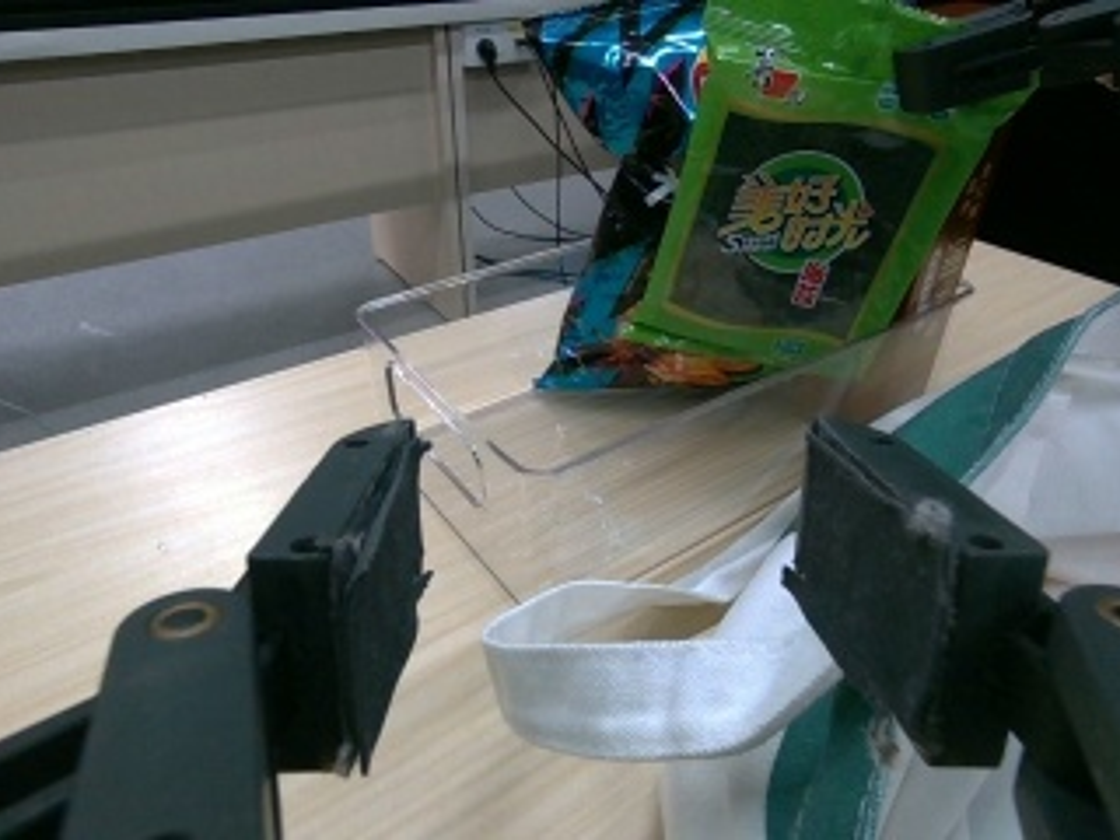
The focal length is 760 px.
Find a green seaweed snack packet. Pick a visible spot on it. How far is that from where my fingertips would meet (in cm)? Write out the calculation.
Where the fingertips would meet: at (618, 471), depth ≈ 11.4 cm
Green seaweed snack packet: at (824, 176), depth ≈ 30.0 cm
Forward = object depth - fingertip depth = 30.0 - 11.4 = 18.6 cm
Right of the fingertips ≈ 9.7 cm
Down from the fingertips ≈ -10.4 cm
Straight-line distance = √(forward² + right² + down²) = √(18.6² + 9.7² + (-10.4)²) = 23.4 cm
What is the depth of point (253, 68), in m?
1.33
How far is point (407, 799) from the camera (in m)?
0.24
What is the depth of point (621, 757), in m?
0.16
